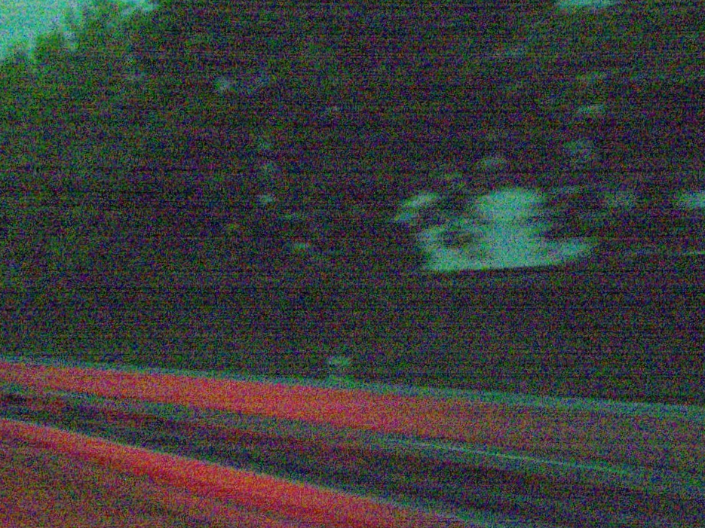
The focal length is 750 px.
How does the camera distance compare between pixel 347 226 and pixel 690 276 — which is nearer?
pixel 690 276

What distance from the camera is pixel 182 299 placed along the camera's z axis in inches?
1271

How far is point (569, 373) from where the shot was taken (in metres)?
17.8

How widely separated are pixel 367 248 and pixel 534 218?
542 cm

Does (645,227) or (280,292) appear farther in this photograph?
(280,292)

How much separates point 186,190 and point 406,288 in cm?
1159

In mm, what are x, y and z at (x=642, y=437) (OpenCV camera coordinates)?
(4411, 2570, 10930)

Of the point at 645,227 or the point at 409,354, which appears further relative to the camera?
the point at 409,354

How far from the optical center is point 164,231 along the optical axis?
99.1ft

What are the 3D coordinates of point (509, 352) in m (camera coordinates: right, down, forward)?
(4.25, 2.31, 19.92)

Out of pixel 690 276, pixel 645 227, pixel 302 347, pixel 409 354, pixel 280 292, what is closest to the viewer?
pixel 690 276

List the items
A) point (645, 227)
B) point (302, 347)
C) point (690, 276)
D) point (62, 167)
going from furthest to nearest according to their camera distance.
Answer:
1. point (62, 167)
2. point (302, 347)
3. point (645, 227)
4. point (690, 276)

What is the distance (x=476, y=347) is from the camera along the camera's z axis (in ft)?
68.7

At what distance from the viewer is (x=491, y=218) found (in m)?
21.9

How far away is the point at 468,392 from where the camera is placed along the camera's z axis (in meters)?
18.9

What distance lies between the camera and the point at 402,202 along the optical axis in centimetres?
2739

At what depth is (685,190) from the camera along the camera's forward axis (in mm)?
17868

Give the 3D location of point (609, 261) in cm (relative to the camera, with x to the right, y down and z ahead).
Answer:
(635, -6, 1803)

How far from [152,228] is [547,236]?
1767 cm

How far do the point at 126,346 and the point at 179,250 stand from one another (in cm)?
491

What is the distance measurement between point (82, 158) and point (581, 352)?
23096 millimetres

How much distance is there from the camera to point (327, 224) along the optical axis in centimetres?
2391

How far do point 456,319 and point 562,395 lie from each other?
6.45m
